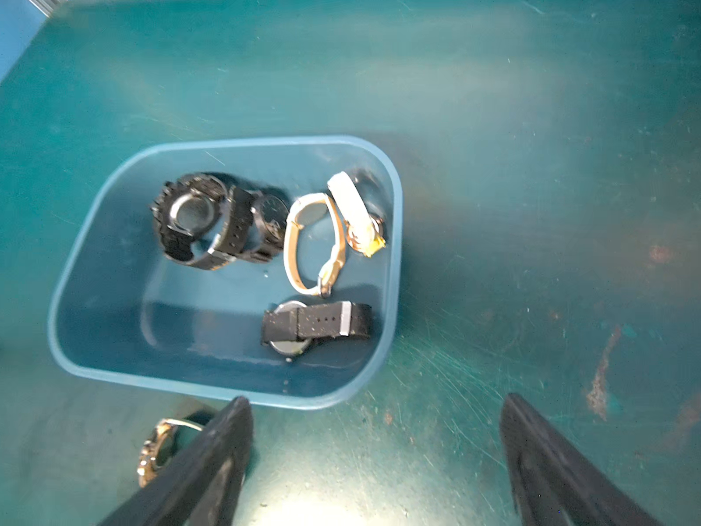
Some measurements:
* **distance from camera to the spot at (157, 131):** 35.6 cm.
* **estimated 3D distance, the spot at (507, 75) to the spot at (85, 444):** 48.1 cm.
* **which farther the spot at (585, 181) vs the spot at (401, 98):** The spot at (401, 98).
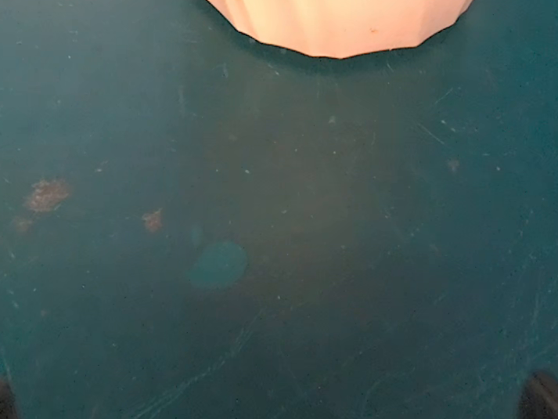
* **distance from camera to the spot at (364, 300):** 18.5 cm.
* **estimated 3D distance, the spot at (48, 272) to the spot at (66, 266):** 0.6 cm.
